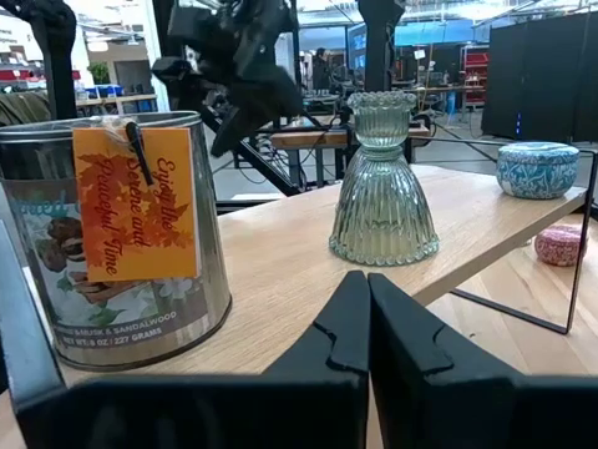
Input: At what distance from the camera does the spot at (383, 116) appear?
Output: The camera is 8.6 inches from the spot at (383, 116).
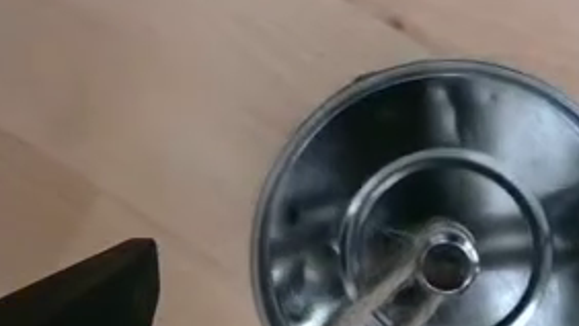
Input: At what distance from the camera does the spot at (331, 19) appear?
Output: The camera is 8.4 inches from the spot at (331, 19).
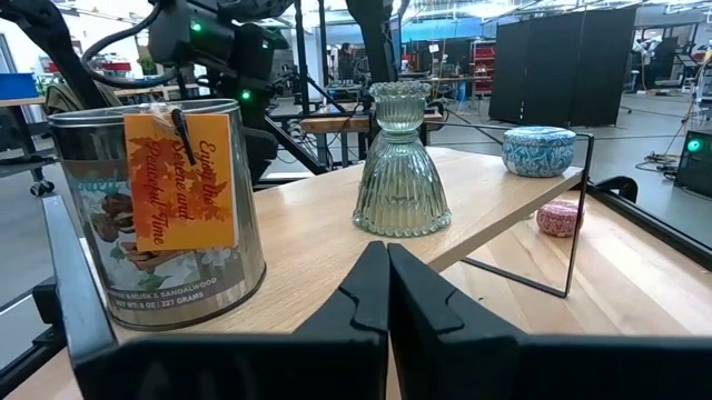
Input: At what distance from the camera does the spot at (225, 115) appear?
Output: The camera is 5.0 inches from the spot at (225, 115).
